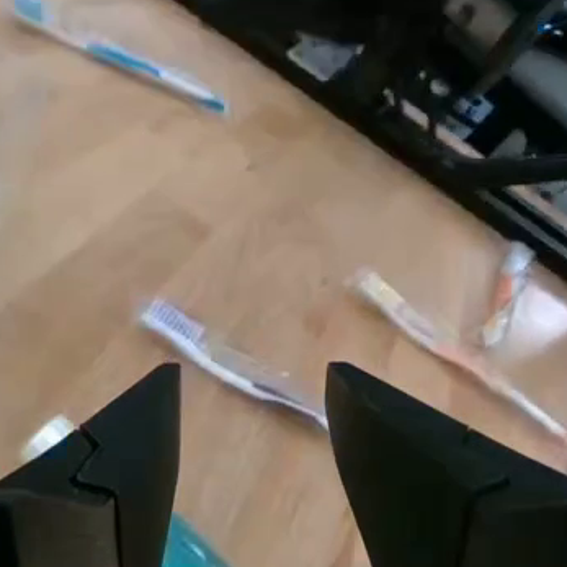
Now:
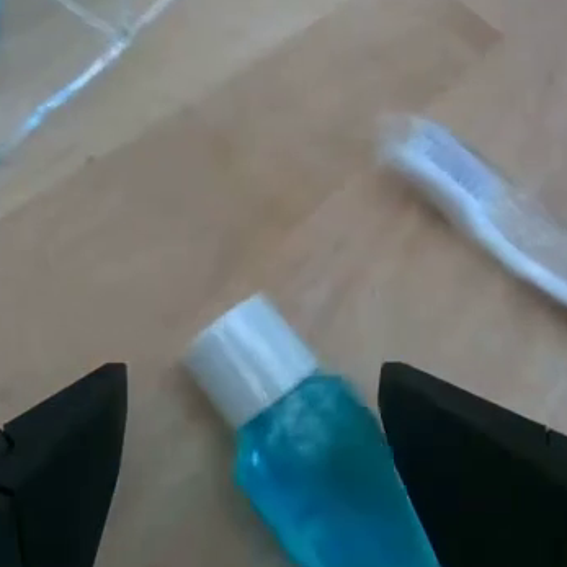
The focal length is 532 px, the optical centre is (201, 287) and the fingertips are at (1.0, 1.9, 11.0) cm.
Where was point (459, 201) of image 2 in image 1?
[181, 343]
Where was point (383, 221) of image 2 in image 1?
[138, 360]
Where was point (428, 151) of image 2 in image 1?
[159, 316]
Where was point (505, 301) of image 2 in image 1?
[217, 397]
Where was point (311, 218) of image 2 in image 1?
[94, 362]
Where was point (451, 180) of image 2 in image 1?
[174, 332]
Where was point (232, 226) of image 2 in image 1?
[43, 374]
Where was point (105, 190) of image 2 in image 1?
out of view
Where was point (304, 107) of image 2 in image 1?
[85, 294]
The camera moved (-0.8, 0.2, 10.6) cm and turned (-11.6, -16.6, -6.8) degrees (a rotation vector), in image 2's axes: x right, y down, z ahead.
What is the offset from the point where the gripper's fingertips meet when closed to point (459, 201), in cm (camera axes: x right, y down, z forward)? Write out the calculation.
In image 1: (181, 343)
Lens distortion: small
Without the rotation = (181, 343) rotated by (11.6, 16.6, 6.8) degrees = (338, 241)
Shift in x = 338 - 459 = -121 px
Pixels from centre = 338 - 201 = 137 px
Depth = (focal length * move right - pixels from centre * move ahead) / shift = (532 * (-0.8) - 137 * 10.6) / (-121) = (-425.6 - 1452.2) / (-121) = -1877.8 / (-121) = 15.5 cm
Right of the camera = (x - centre x) * depth / focal length = (459 - 201) * 15.5 / 532 = 7.5 cm
Down from the camera = (y - centre y) * depth / focal length = (201 - 287) * 15.5 / 532 = -2.5 cm
Offset = (right, down, depth) - fingertips = (7.5, -2.5, 15.5) - (1.0, 1.9, 11.0) = (6.5, -4.4, 4.5) cm
Between the fingers? no
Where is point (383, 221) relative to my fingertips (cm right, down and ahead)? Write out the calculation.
In image 1: (138, 360)
Lens distortion: small
Without the rotation = (138, 360) rotated by (11.6, 16.6, 6.8) degrees = (292, 253)
Shift in x = 292 - 383 = -91 px
Pixels from centre = 292 - 201 = 91 px
Depth = (focal length * move right - pixels from centre * move ahead) / shift = (532 * (-0.8) - 91 * 10.6) / (-91) = (-425.6 - 964.6) / (-91) = -1390.2 / (-91) = 15.3 cm
Right of the camera = (x - centre x) * depth / focal length = (383 - 201) * 15.3 / 532 = 5.2 cm
Down from the camera = (y - centre y) * depth / focal length = (221 - 287) * 15.3 / 532 = -1.9 cm
Offset = (right, down, depth) - fingertips = (5.2, -1.9, 15.3) - (1.0, 1.9, 11.0) = (4.2, -3.8, 4.3) cm
Between the fingers? no
